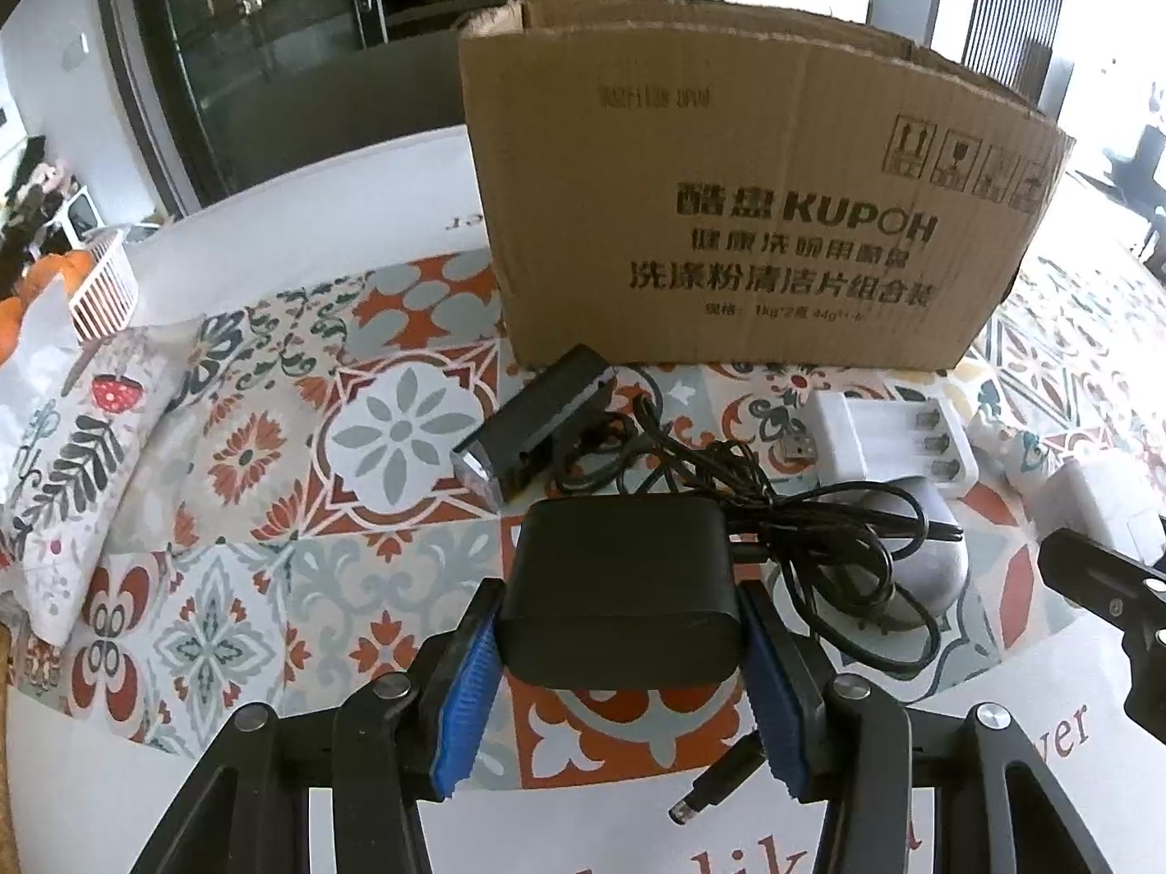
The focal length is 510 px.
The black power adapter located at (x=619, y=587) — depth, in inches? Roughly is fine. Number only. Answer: 4
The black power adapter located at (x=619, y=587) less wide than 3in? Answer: yep
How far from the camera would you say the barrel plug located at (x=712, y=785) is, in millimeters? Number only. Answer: 99
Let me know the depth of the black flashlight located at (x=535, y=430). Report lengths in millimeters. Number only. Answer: 181
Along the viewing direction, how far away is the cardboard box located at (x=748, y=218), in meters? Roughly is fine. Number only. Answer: 0.17
